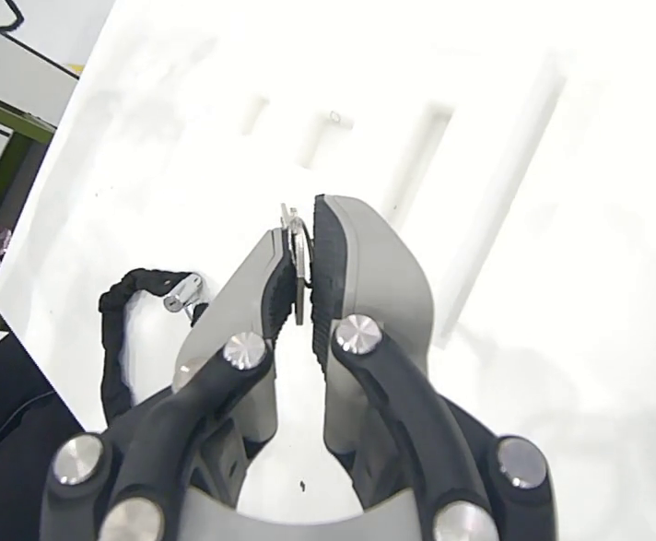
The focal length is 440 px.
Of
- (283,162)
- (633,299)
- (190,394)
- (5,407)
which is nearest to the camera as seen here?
(190,394)

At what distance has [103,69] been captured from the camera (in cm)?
62.7

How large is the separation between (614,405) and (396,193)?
18.0cm

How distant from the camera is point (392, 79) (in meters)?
0.32

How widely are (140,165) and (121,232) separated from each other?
0.09 metres

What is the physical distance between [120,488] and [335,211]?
0.07m

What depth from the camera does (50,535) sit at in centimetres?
6.5

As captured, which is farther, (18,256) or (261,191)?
(18,256)

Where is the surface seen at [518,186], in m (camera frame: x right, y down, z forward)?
(0.124, -0.055, 0.290)

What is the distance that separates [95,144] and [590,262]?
61.4 cm

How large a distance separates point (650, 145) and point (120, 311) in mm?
488

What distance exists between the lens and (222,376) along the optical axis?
80 millimetres

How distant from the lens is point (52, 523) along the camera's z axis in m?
0.07

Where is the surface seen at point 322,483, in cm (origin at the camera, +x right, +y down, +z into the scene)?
(-0.6, 15.5, 33.2)

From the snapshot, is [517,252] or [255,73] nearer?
[517,252]

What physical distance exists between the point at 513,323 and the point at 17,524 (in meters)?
0.75

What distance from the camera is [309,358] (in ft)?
1.17

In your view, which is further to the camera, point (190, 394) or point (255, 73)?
point (255, 73)

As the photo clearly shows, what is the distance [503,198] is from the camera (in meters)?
0.29

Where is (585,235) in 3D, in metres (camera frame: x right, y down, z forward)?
(0.154, -0.021, 0.264)

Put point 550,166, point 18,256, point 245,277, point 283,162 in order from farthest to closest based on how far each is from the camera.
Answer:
point 18,256, point 283,162, point 550,166, point 245,277

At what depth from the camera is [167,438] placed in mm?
68

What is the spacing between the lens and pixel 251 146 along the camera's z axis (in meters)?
0.38
